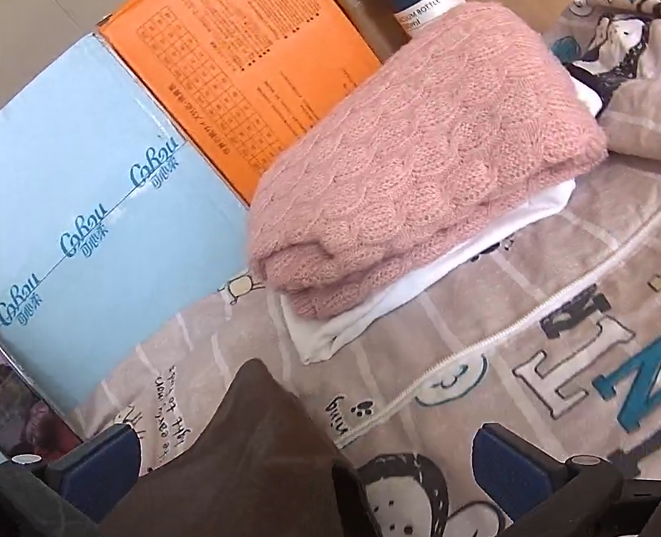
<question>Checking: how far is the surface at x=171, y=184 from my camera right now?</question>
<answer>I'd say 0.466 m.</answer>
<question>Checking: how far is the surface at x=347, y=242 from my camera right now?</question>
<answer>I'd say 0.279 m.</answer>
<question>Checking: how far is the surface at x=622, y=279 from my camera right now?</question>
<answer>I'd say 0.207 m.</answer>
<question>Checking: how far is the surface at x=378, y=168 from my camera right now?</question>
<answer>I'd say 0.289 m.</answer>
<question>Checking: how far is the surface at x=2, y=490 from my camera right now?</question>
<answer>I'd say 0.068 m.</answer>
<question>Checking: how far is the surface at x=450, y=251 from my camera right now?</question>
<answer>I'd say 0.295 m.</answer>
